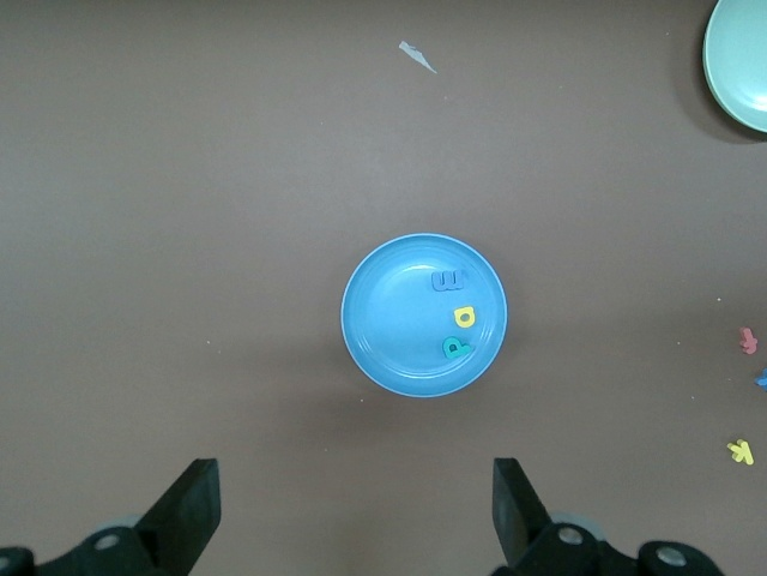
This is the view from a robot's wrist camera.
Is the blue plate at pixel (391, 318) sitting left or right of the fingertips? Reply in plain English.
With respect to the fingers, the blue plate at pixel (391, 318) is located on the right.
Is the gripper going to be short of the blue plate at pixel (391, 318) even after moving 25 cm in the direction it points?
Yep
